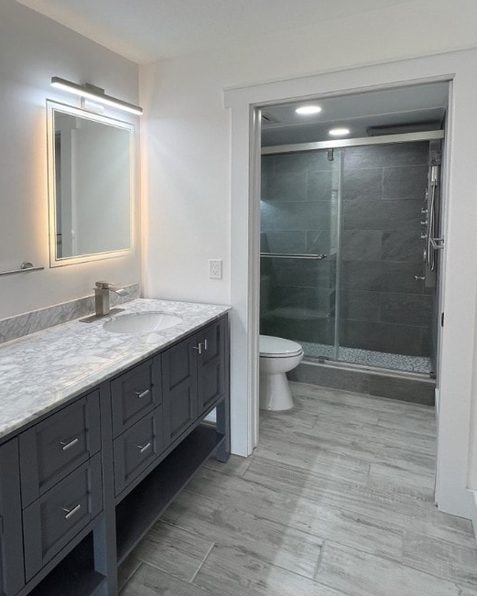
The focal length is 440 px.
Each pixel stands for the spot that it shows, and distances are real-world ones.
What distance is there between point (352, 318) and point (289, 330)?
64 centimetres

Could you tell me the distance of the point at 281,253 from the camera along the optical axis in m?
4.16

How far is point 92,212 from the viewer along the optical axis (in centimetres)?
226

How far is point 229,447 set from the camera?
2.47m

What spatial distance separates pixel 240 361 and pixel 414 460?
113cm

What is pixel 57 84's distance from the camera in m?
1.97

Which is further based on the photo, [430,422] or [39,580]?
[430,422]

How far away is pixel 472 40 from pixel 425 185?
6.84 feet

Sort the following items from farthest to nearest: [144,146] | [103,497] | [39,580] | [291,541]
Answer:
[144,146]
[291,541]
[103,497]
[39,580]

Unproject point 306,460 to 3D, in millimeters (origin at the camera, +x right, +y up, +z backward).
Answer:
(383, -918, -2431)

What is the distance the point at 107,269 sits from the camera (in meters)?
2.39

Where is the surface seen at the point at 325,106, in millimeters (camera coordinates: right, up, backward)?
(584, 1280, -2955)

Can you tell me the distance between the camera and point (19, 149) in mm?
1842

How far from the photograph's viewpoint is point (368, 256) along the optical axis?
13.3 feet

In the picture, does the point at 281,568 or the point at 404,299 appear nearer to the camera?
the point at 281,568

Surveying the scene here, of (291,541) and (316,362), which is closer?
(291,541)

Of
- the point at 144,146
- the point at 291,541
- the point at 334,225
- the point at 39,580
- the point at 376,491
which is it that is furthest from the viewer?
the point at 334,225

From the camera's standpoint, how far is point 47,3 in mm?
1872

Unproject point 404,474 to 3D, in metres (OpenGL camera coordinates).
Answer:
(0.89, -0.94, -2.28)

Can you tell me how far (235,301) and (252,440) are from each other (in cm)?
83

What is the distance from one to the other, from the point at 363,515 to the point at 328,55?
7.01ft

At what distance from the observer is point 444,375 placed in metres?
1.96

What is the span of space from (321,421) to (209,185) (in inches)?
66.2
